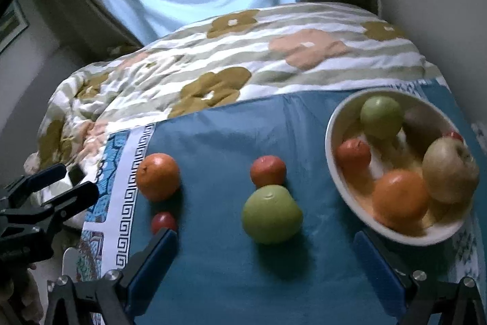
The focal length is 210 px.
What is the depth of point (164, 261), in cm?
8.8
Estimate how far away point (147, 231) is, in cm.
23.0
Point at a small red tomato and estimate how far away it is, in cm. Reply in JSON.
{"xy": [164, 222], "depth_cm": 20.8}
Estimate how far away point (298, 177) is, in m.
0.230
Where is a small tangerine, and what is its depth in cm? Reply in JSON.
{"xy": [268, 171], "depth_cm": 20.7}
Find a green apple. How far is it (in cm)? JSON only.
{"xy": [272, 214], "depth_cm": 16.7}
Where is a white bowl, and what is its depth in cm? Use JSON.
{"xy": [332, 156], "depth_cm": 19.8}
